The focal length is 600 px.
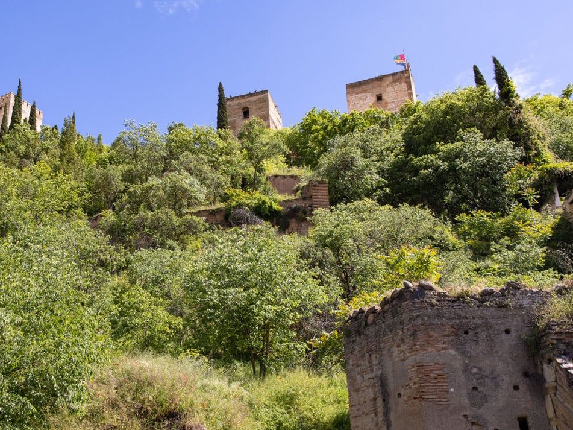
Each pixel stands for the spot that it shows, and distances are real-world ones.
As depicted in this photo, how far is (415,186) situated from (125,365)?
22357 mm

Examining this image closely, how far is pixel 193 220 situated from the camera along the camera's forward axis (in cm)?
3202

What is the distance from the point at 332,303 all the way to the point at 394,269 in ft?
12.0

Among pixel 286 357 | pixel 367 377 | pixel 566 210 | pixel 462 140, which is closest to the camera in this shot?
pixel 367 377

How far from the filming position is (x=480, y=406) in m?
8.95

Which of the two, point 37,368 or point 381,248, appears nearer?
point 37,368

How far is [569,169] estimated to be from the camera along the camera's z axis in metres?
30.8

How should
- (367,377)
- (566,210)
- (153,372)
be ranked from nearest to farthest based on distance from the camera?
1. (367,377)
2. (153,372)
3. (566,210)

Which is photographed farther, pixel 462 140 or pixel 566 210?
pixel 462 140

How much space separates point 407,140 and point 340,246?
15.5 m

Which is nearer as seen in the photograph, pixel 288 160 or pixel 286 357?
pixel 286 357

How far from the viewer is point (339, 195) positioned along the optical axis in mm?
34425

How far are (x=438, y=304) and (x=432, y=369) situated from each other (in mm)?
1032

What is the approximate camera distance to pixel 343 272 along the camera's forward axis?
78.5 ft

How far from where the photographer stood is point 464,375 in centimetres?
915

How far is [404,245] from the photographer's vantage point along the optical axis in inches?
975

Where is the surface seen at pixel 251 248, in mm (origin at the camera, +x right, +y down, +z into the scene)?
(-1166, 1105, 19983)

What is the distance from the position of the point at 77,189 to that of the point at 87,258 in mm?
12954

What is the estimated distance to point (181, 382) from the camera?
1354 centimetres

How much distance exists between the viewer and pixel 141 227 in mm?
31568

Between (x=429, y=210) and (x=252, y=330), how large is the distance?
44.8ft

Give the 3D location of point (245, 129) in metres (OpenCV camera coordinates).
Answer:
(-3.44, -7.08, 50.61)

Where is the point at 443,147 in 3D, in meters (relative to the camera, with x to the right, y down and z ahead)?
(8.35, -3.56, 32.91)
